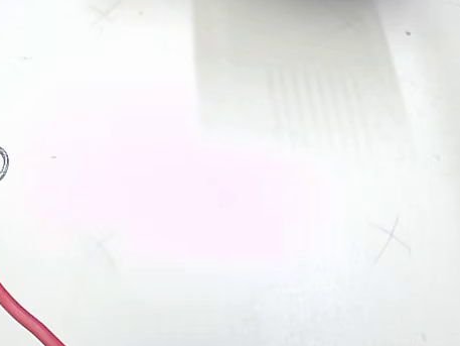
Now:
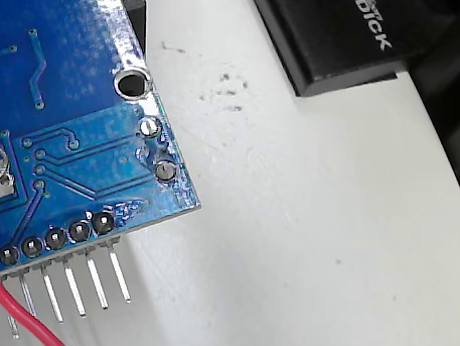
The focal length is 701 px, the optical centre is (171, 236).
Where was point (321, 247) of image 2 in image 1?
out of view
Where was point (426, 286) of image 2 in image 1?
out of view
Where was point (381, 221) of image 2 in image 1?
out of view
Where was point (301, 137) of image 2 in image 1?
out of view
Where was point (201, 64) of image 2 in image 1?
out of view
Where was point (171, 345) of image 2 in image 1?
[394, 108]
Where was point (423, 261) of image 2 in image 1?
out of view
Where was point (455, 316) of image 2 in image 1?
out of view
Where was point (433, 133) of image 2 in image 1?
out of view
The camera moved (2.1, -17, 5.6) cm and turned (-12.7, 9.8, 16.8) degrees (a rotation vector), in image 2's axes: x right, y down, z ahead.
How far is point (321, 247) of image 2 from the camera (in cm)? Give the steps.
In image 1: out of view, so can't triangulate
Estimated depth ≈ 22.8 cm
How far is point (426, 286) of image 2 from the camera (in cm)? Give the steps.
In image 1: out of view, so can't triangulate
Estimated depth ≈ 22.7 cm
